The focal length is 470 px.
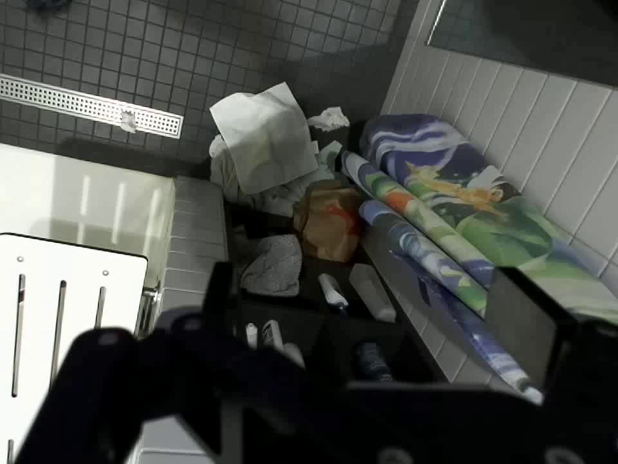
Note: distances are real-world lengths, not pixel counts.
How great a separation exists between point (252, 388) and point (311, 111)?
152.0cm

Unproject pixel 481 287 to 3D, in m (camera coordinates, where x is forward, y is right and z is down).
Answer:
(0.723, 0.257, 0.083)

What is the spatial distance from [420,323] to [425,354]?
0.275 feet

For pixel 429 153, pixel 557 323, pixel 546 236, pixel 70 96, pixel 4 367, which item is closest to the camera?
pixel 557 323

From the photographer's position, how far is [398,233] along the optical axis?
0.883 meters

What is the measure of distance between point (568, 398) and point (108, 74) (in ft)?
4.973

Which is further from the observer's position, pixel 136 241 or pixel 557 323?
pixel 136 241

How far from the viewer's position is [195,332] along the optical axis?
4.30 inches

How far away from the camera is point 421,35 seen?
4.664ft

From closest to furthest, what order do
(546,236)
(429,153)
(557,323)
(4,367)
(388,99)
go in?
1. (557,323)
2. (546,236)
3. (429,153)
4. (4,367)
5. (388,99)

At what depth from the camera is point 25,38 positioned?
1.276m

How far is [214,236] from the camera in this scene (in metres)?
1.215

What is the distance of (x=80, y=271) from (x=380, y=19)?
112.8cm

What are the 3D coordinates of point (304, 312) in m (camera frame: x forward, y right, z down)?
(1.071, -0.011, 0.182)

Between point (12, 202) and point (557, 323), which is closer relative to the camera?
point (557, 323)

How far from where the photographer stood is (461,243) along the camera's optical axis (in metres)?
0.798

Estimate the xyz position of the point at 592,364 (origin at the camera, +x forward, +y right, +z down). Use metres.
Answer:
(0.099, 0.057, 0.027)

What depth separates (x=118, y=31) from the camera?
1318 millimetres

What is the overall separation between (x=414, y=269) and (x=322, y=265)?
1.846 ft

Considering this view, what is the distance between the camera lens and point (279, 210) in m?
1.526

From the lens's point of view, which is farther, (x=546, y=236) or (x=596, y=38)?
(x=596, y=38)

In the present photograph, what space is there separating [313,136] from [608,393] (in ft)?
5.031

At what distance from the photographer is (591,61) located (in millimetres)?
1600
